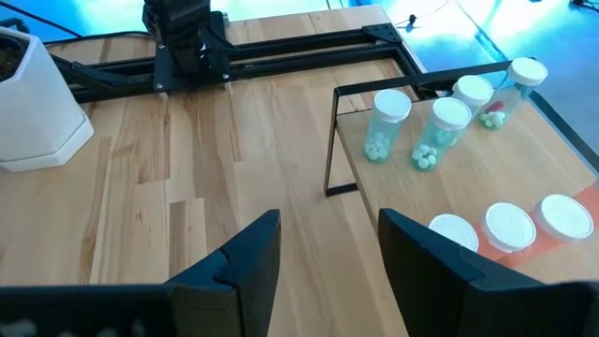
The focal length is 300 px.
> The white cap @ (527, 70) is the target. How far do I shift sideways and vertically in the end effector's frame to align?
right: 6.8 inches / up: 1.8 inches
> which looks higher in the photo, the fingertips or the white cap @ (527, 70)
the white cap @ (527, 70)
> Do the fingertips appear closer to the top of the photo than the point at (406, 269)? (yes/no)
yes
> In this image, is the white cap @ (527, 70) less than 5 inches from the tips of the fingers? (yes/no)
no
